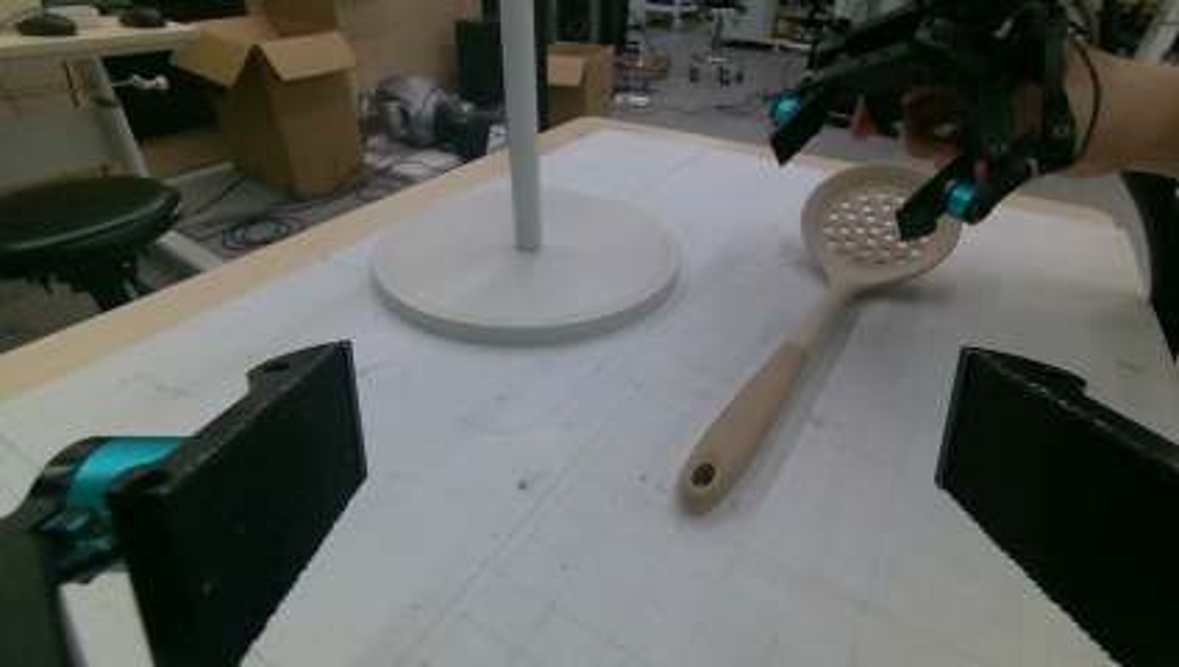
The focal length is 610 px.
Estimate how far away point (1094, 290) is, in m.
0.42
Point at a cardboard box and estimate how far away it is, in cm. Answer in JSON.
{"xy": [271, 59], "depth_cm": 183.7}
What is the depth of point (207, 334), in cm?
34.7
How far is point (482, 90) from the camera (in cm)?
281.1
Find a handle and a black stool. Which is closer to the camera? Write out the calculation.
Handle: pixel (721, 457), depth: about 25.7 cm
Black stool: pixel (79, 226), depth: about 94.0 cm
Compare the depths: 25.7 < 94.0
Answer: handle
